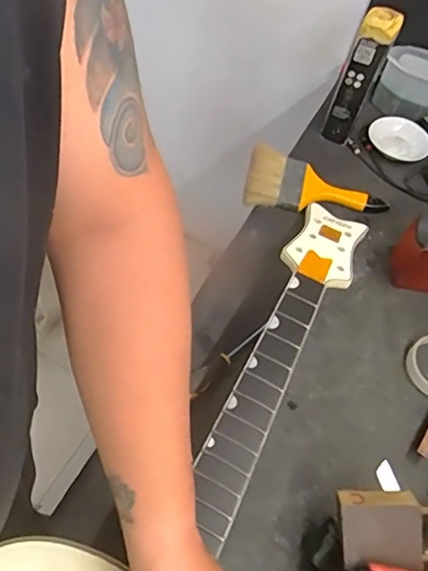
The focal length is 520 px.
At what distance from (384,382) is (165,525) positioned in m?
0.401

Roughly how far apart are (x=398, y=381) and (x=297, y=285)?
18.4 centimetres

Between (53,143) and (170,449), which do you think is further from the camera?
(170,449)

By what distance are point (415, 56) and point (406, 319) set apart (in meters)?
0.497

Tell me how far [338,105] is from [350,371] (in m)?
0.434

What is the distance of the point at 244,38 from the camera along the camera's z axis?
106.2 centimetres

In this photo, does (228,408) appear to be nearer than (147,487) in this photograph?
No

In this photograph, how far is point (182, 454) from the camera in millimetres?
381

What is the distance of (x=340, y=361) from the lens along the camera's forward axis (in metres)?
0.689

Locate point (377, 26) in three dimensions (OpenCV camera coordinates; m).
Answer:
(0.236, -0.377, 0.756)

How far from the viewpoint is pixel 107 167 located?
309 mm

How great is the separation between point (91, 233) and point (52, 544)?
0.905 feet

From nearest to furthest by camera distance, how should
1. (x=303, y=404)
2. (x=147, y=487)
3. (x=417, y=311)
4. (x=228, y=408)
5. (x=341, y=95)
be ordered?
(x=147, y=487) < (x=228, y=408) < (x=303, y=404) < (x=417, y=311) < (x=341, y=95)

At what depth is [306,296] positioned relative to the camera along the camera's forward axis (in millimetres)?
630

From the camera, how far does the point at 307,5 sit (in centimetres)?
99.4

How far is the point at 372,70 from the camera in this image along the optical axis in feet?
2.528

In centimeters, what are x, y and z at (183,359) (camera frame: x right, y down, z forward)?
(-2.3, 5.3, 38.0)

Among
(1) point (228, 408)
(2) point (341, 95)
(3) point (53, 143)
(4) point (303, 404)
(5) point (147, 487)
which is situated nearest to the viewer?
(3) point (53, 143)

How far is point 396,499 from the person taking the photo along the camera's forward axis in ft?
1.635

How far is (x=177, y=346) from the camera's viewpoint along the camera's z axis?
372 millimetres

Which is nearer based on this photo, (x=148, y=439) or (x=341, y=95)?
(x=148, y=439)

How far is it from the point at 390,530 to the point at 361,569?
0.044 meters

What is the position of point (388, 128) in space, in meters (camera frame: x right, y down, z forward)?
(0.304, -0.276, 0.920)
